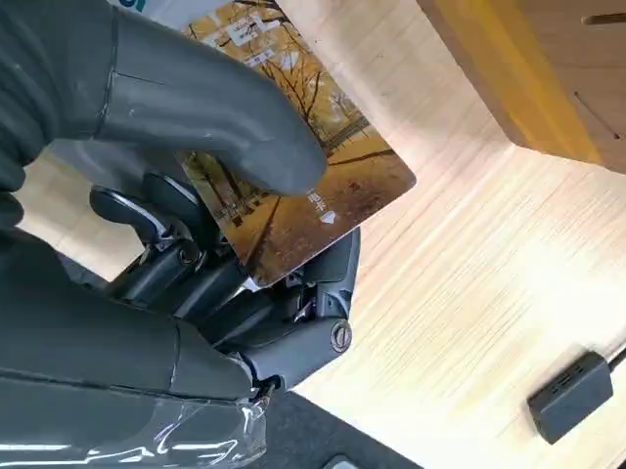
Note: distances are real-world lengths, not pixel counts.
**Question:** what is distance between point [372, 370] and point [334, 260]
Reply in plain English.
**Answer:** Estimated: 7.6 inches.

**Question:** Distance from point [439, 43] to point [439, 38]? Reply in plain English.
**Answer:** The distance is about 0.1 inches.

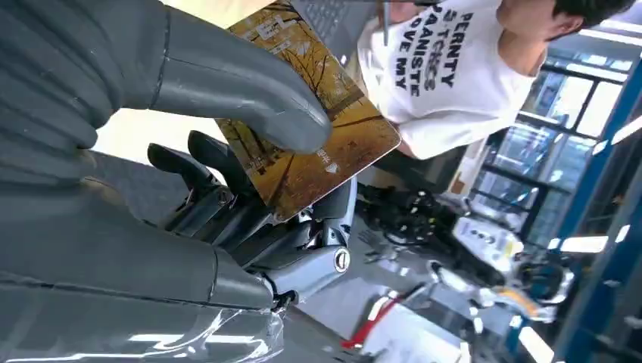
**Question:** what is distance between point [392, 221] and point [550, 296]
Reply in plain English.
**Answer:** Estimated: 36.0 inches.

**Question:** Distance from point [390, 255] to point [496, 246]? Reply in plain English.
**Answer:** The distance is about 23.4 inches.

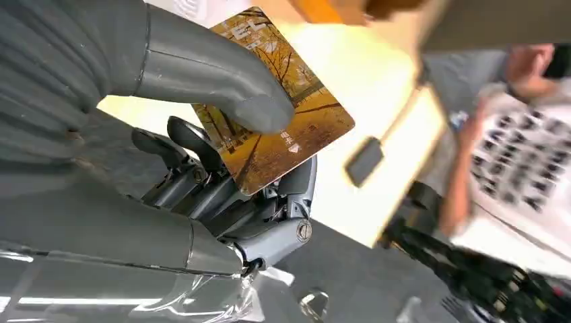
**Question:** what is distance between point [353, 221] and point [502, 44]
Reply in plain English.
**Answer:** Estimated: 13.1 inches.

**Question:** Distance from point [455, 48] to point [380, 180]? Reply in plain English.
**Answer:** The distance is about 9.4 inches.

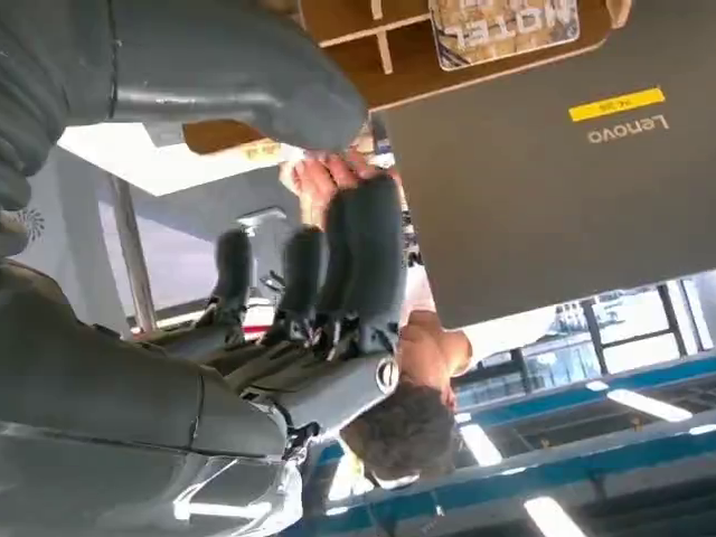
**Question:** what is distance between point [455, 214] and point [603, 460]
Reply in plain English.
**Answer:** Estimated: 144.3 inches.

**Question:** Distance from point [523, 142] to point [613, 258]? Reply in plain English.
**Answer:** The distance is about 4.4 inches.

